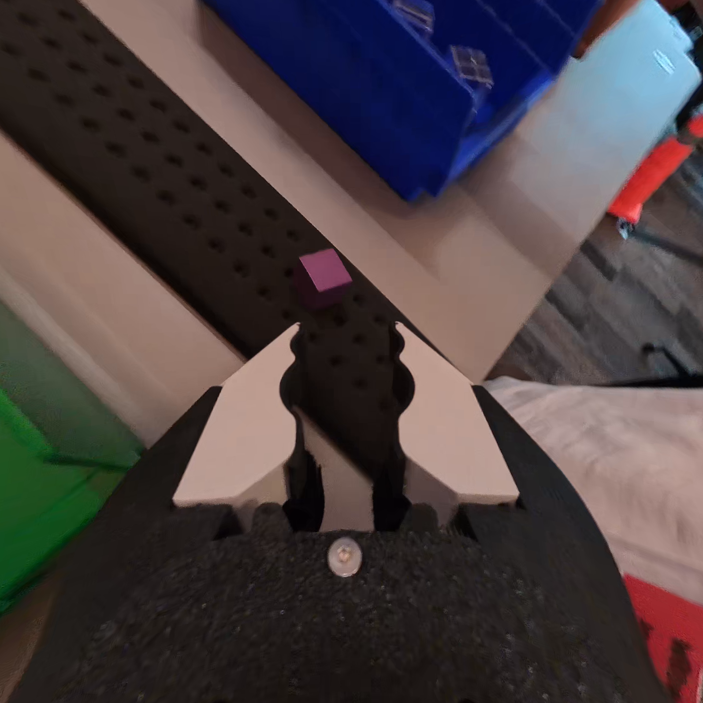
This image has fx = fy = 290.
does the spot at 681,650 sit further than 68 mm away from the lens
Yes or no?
yes
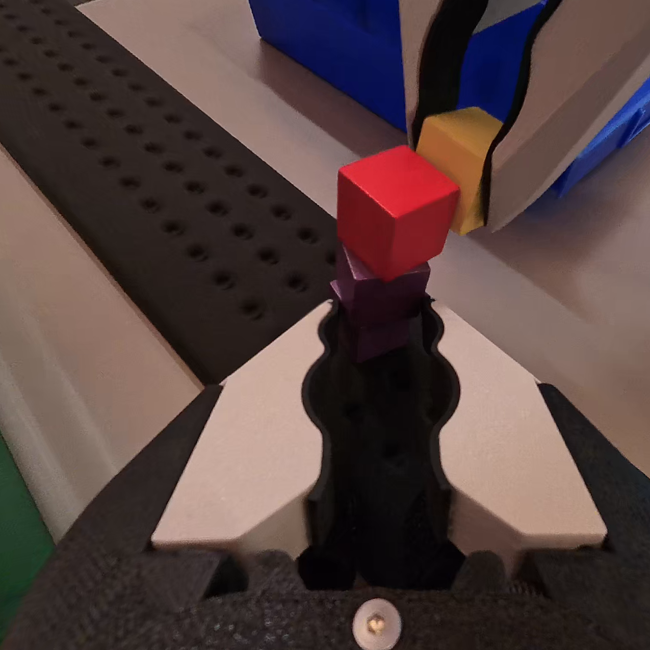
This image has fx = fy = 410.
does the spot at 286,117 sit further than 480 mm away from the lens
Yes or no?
no
